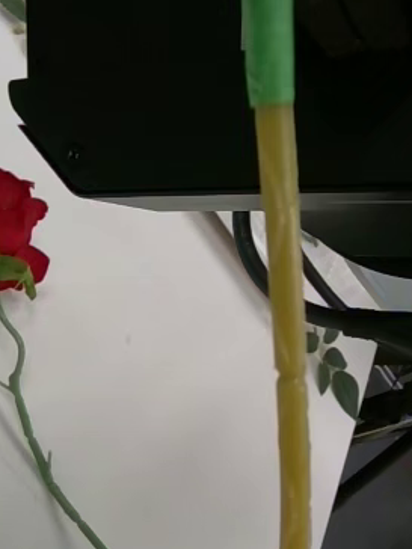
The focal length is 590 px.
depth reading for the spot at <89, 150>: 9.7 cm.
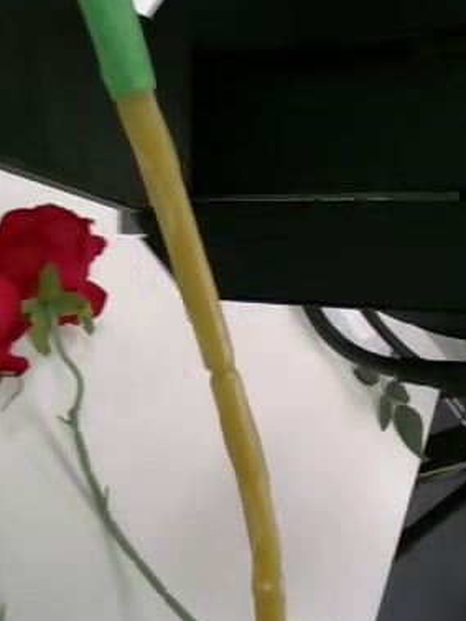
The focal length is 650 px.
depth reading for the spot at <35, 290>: 43.3 cm.
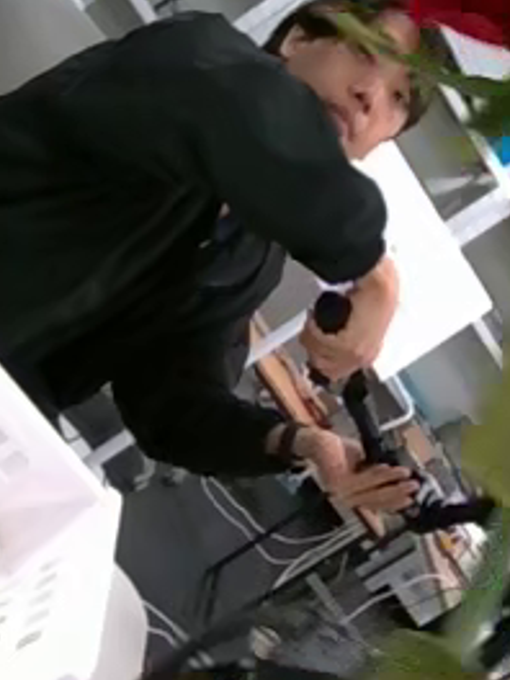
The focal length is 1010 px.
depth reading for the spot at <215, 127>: 104.9 cm.
